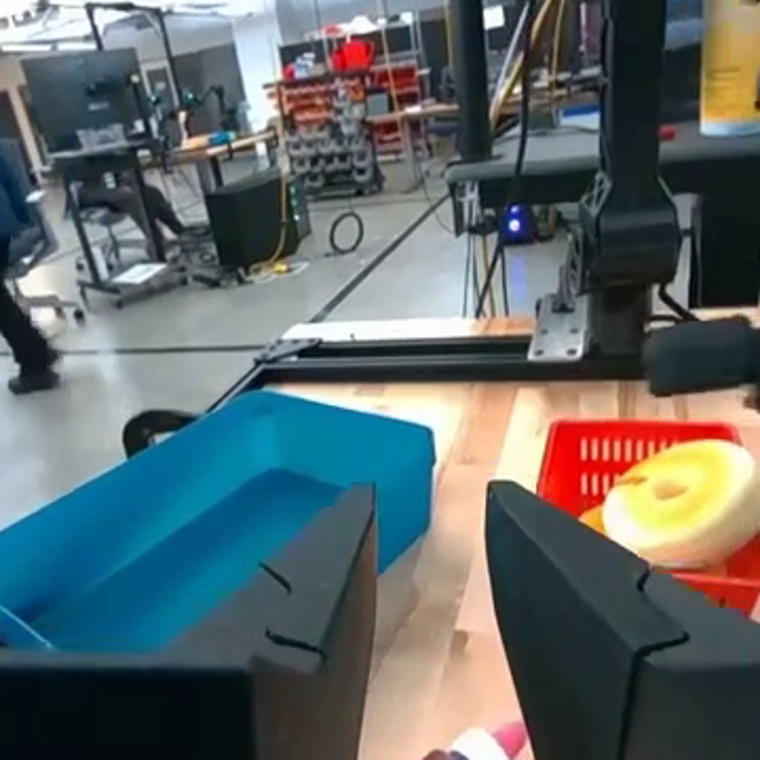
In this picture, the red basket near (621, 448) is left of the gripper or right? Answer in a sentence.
That's right.
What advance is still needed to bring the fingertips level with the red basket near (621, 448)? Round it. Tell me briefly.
31 cm.
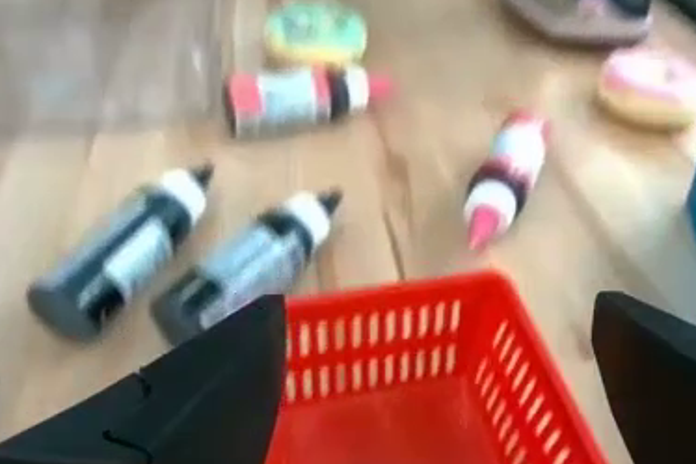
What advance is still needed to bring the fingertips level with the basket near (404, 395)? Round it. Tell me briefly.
13 cm.
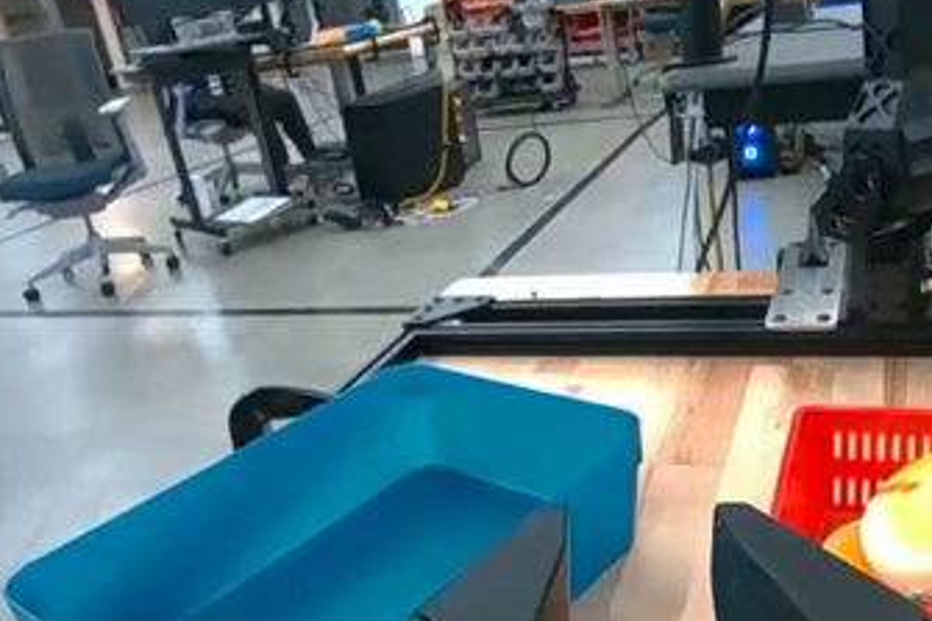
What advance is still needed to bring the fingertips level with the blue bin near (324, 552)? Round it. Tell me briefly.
34 cm.
